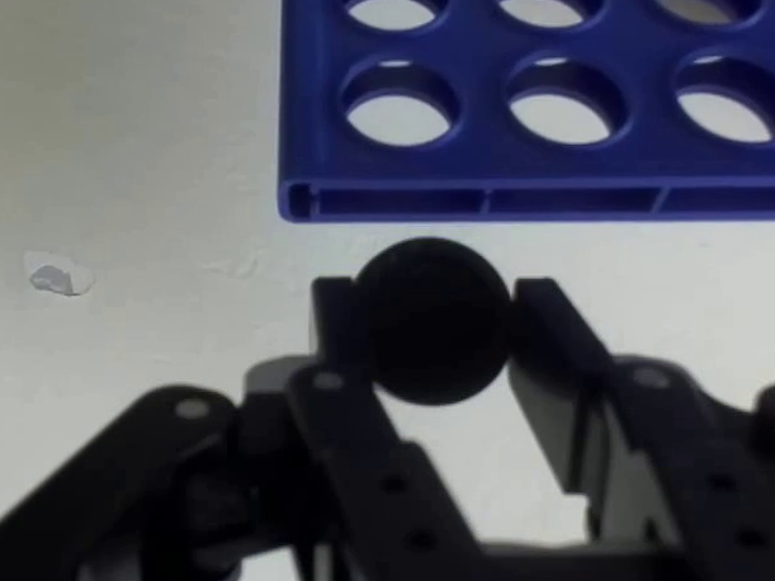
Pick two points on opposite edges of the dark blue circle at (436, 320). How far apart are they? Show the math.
Actual span: about 3.0 cm
Edges: (421, 237), (451, 403)
Span in pixels = sqrt((451 - 421)^2 + (403 - 237)^2) = 169 px
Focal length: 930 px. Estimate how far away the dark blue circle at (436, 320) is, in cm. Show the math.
Distance = focal length * actual span / span in pixels = 930 * 3.0 / 169 = 16.5 cm
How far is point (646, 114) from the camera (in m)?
0.189
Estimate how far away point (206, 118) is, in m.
0.332
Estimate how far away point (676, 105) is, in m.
0.190
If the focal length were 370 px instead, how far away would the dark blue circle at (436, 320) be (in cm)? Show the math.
Distance = focal length * actual span / span in pixels = 370 * 3.0 / 169 = 6.6 cm
